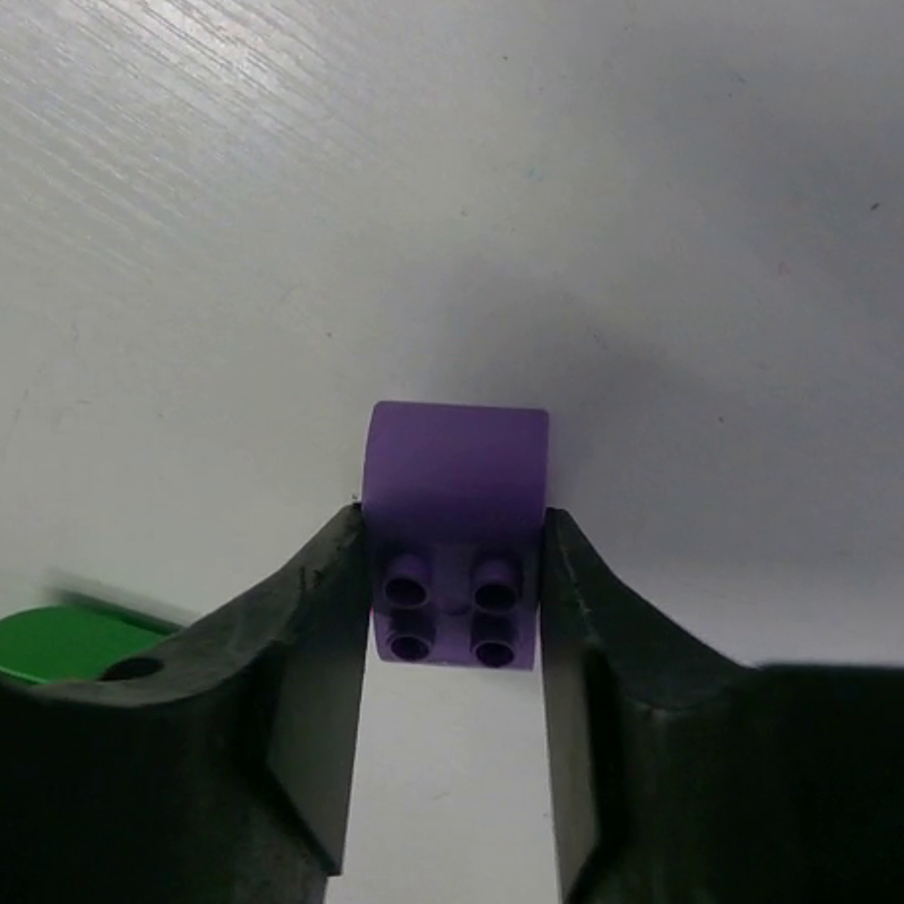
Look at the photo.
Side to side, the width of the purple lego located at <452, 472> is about 0.028 metres.
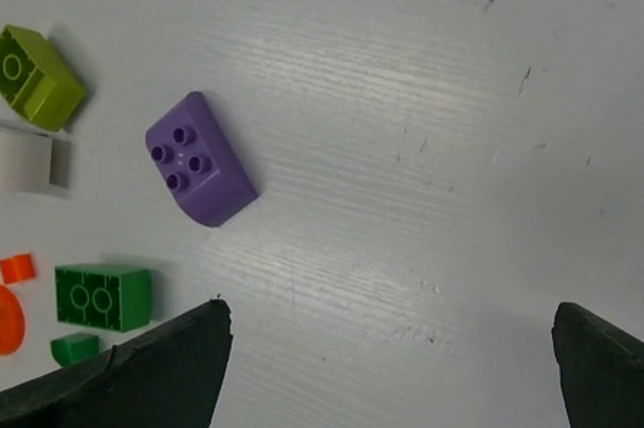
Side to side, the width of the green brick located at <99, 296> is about 0.034 metres.
